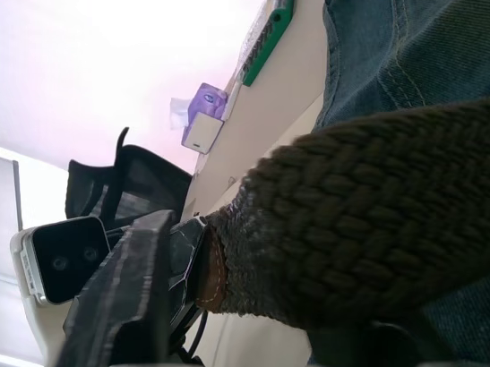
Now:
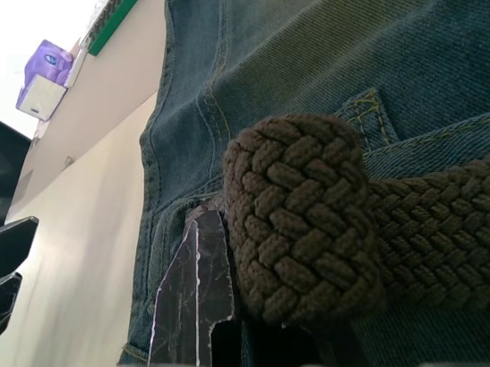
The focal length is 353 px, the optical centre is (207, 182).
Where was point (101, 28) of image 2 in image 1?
[254, 58]
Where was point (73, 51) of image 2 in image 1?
[227, 88]
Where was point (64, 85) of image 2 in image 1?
[221, 119]
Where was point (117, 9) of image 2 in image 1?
[269, 37]
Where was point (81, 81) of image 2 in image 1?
[237, 111]
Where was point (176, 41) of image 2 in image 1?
[340, 40]
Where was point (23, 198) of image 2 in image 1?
hidden
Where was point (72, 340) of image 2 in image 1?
[249, 342]
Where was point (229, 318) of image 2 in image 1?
on the gripper
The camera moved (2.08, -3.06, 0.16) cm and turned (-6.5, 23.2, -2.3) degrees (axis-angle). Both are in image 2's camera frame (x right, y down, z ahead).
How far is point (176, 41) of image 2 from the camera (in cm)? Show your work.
Match in image 1: (340, 40)
Lens distortion: small
Corrected for the turn = (340, 40) rotated by (6.5, -23.2, 2.3) degrees = (200, 5)
Disparity in y = 5 − 41 = -36 px
Pixels from centre = 5 − 182 = -177 px
Depth = (focal length × move down − pixels from centre × move ahead) / disparity = (353 × (-3.06) − (-177) × 0.16) / (-36) = (-1080.18 − (-28.32)) / (-36) = -1051.86 / (-36) = 29.2 cm
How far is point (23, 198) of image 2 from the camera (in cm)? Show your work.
Match in image 1: hidden, so can't triangulate
Estimated depth ≈ 63.3 cm
